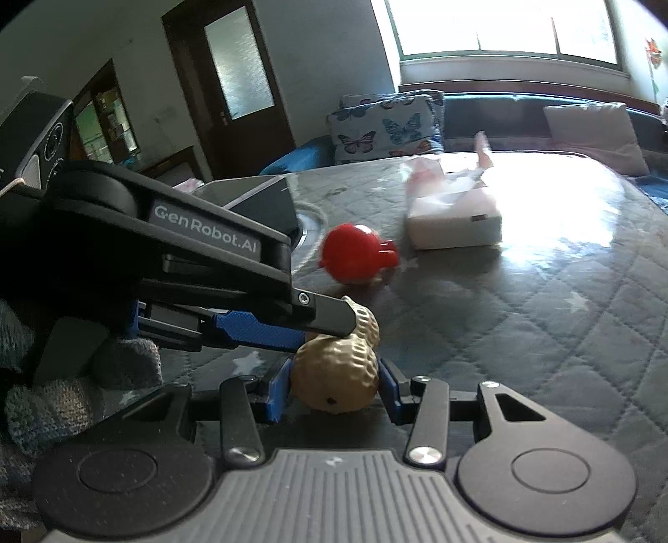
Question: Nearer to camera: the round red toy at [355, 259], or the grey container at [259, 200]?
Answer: round red toy

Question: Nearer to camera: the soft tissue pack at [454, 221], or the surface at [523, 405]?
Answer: surface at [523, 405]

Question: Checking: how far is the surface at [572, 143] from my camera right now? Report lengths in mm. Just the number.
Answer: 1184

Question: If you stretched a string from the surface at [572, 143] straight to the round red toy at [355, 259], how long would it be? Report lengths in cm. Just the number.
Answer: 178.6

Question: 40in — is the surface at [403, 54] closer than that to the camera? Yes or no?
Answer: no

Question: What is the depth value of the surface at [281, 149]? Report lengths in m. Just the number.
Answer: 2.225

